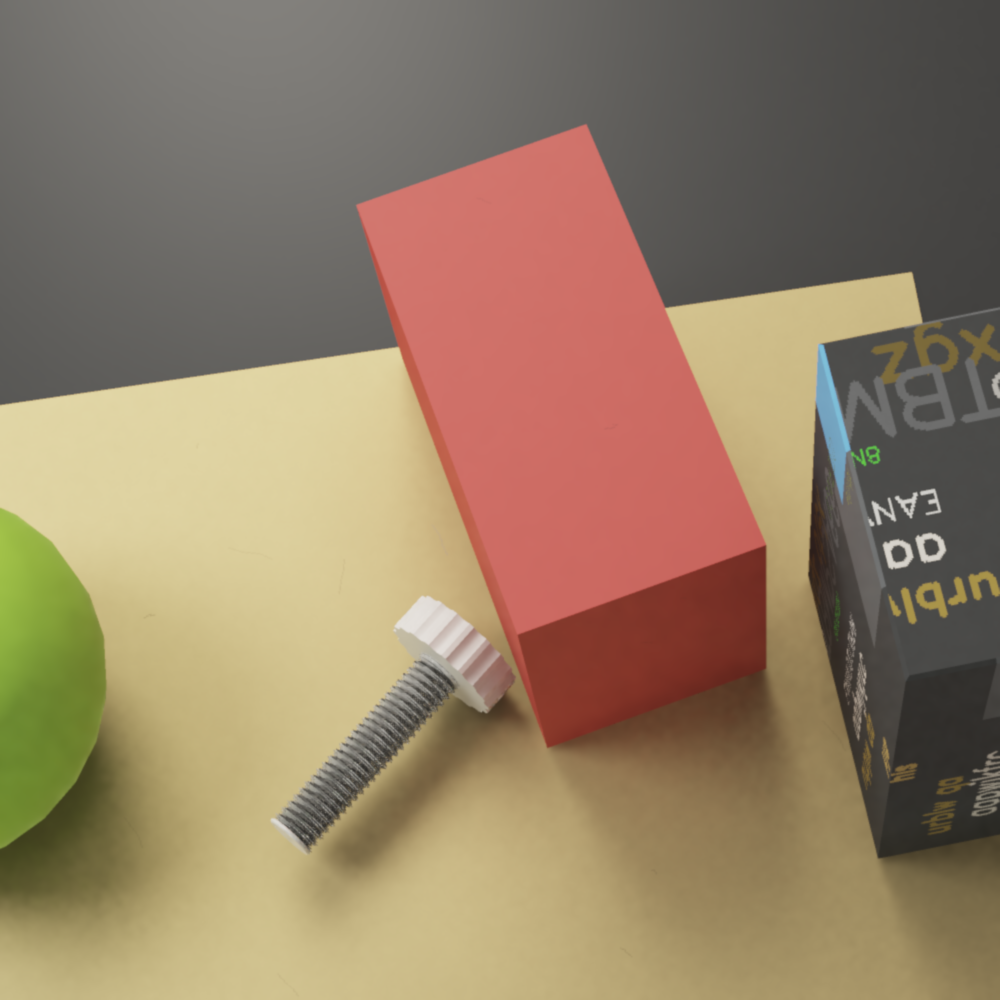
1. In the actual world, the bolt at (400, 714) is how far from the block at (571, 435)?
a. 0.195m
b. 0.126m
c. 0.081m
c. 0.081m
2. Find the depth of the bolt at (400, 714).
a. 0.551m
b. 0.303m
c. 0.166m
a. 0.551m
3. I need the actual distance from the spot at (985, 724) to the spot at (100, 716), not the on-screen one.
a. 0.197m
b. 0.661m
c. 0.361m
a. 0.197m
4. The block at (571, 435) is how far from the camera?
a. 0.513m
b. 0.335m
a. 0.513m
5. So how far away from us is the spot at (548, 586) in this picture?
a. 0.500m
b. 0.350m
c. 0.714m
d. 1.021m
a. 0.500m
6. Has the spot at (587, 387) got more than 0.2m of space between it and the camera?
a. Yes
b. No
a. Yes
